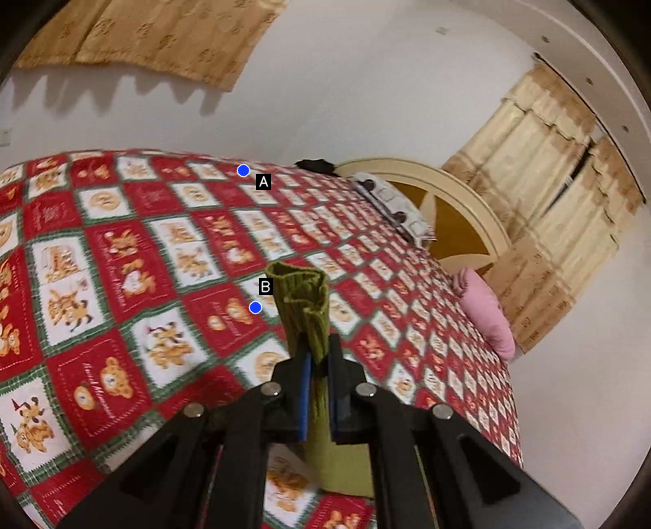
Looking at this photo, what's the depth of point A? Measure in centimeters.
61.2 centimetres
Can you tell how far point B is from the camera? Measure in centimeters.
32.3 centimetres
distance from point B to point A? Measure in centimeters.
45.2 centimetres
